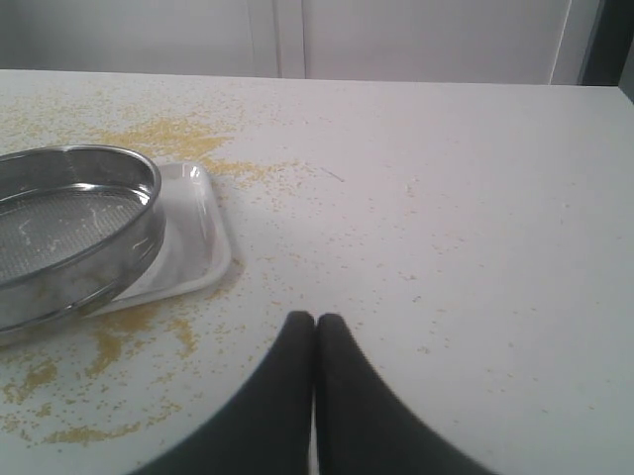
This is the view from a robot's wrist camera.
Question: Where does the sieve lie, in cm, relative to the point between the gripper's closed fingertips? Use camera axes x forward, y left, z up.
Answer: (31.4, 20.5, 3.1)

